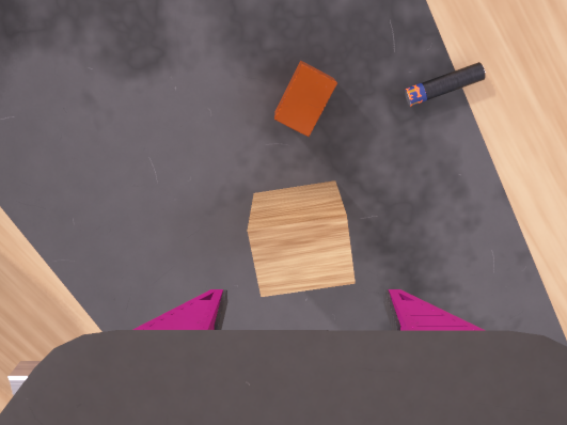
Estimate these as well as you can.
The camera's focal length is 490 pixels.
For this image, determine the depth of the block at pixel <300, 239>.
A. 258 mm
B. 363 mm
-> A. 258 mm
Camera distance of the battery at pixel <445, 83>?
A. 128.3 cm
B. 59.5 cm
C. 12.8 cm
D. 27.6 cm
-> D. 27.6 cm
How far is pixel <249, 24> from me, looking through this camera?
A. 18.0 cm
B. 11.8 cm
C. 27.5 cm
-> C. 27.5 cm
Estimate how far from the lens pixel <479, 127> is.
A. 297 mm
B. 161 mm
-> A. 297 mm
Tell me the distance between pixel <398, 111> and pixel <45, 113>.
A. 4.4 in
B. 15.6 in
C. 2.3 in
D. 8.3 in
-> D. 8.3 in
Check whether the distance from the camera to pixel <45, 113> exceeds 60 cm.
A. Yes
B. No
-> B. No
